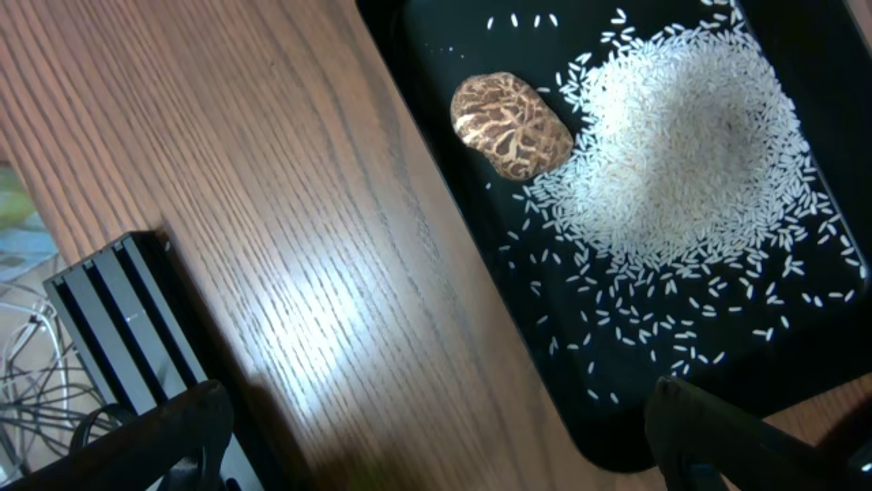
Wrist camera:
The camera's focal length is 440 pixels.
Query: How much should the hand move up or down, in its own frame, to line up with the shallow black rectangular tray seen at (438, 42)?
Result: 66 mm up
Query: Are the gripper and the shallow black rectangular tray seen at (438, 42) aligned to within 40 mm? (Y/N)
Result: N
